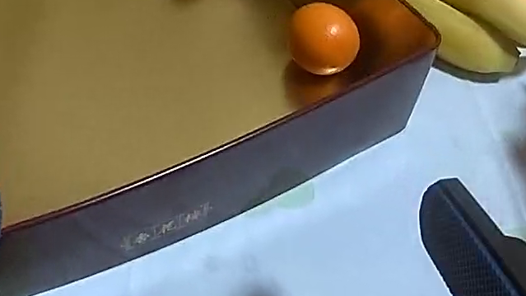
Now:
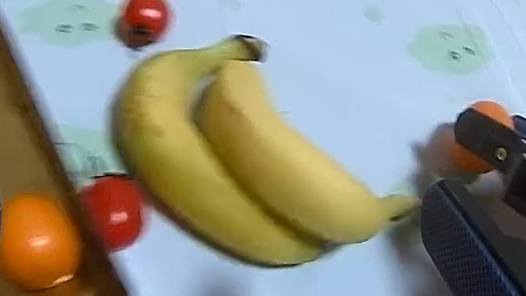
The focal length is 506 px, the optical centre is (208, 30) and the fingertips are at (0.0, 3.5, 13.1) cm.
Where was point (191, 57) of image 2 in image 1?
out of view
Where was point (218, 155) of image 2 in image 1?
out of view
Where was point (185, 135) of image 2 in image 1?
out of view
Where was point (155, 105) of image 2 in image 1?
out of view
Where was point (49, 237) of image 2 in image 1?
[341, 27]
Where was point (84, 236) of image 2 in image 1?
[361, 32]
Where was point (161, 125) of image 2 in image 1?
out of view
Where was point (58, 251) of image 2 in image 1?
[347, 38]
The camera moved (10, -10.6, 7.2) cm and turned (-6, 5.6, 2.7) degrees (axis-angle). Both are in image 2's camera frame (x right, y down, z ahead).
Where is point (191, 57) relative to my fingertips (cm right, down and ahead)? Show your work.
Match in image 1: out of view, so can't triangulate
Estimated depth ≈ 25.4 cm
Right of the camera = (x − centre x) × depth ÷ focal length = (191 − 208) × 25.4 ÷ 506 = -0.9 cm
Down from the camera = (y − centre y) × depth ÷ focal length = (57 − 30) × 25.4 ÷ 506 = 1.4 cm
From the fingertips = (right, down, depth) − fingertips = (-0.9, 1.4, 25.4) − (0.0, 3.5, 13.1) = (-0.9, -2.1, 12.3) cm
Between the fingers? no
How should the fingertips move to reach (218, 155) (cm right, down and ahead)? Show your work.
Match in image 1: out of view, so can't triangulate
Estimated depth ≈ 20.5 cm
Right of the camera = (x − centre x) × depth ÷ focal length = (218 − 208) × 20.5 ÷ 506 = 0.4 cm
Down from the camera = (y − centre y) × depth ÷ focal length = (155 − 30) × 20.5 ÷ 506 = 5.1 cm
From the fingertips = (right, down, depth) − fingertips = (0.4, 5.1, 20.5) − (0.0, 3.5, 13.1) = (0.4, 1.6, 7.4) cm
Between the fingers? no
